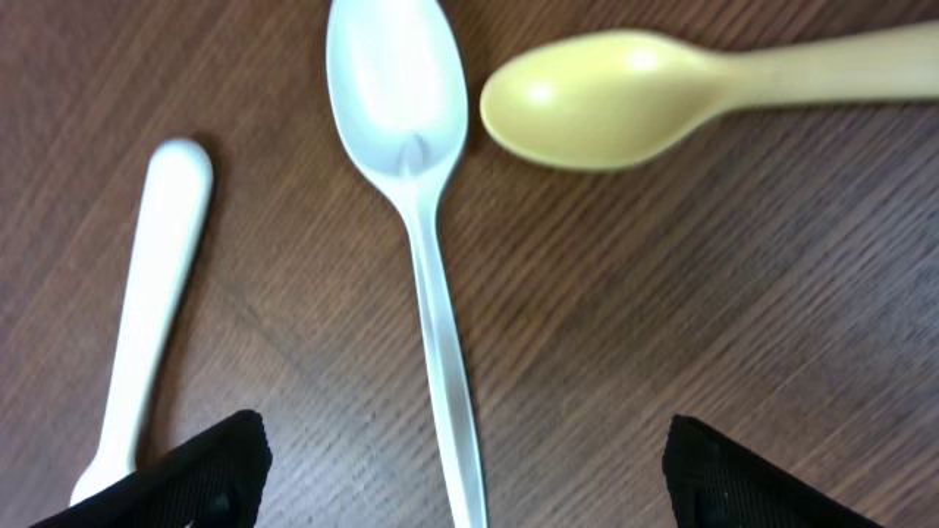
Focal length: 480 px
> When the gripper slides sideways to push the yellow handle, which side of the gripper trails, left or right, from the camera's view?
Left.
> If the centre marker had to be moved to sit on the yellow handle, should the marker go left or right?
Right.
